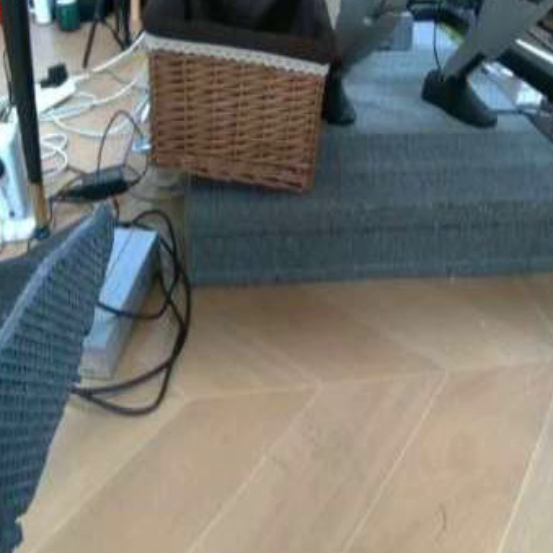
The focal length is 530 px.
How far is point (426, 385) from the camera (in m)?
0.80
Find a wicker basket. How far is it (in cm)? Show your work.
Pixel: (235, 113)
Edge pixels: (151, 103), (318, 127)
Apparent size = √((318 - 151)² + (127 - 103)²) = 169 px
Physical size ≈ 28.8 cm
Depth = focal length · physical size / apparent size = 530 · 28.8 / 169 = 90.3 cm
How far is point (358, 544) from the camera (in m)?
0.62
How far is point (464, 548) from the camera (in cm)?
62.3
